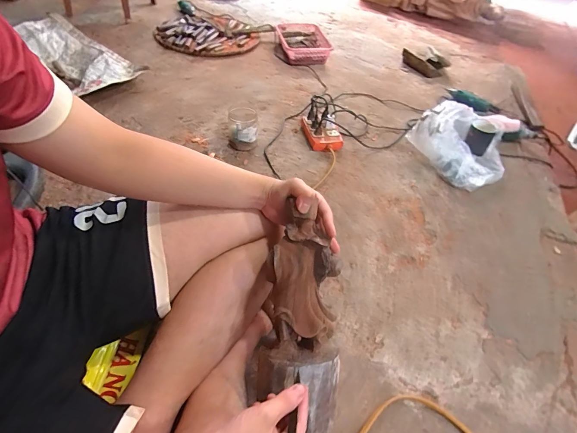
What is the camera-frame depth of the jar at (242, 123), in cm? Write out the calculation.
Opposite edges: (243, 107), (243, 142)
True size across the line of sight: about 10.9 cm
Size in the image = 142 - 107 = 35 px
Focal length: about 320 px
Distance = focal length * true size / size in the image = 320 * 10.9 / 35 = 99.7 cm
